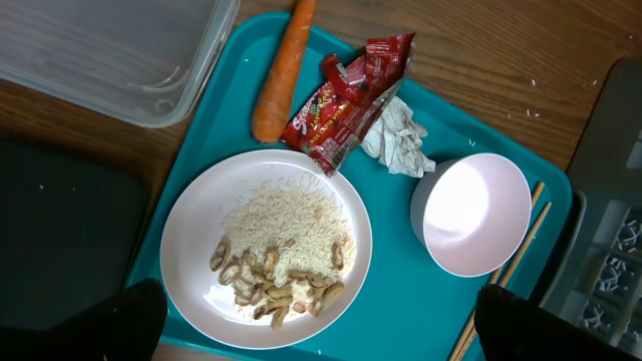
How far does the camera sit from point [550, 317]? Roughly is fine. 7 cm
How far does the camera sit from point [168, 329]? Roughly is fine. 29 cm
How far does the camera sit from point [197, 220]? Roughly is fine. 28 cm
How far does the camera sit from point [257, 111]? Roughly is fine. 26 cm
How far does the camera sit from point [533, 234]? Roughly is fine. 38 cm
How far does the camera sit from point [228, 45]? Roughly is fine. 26 cm
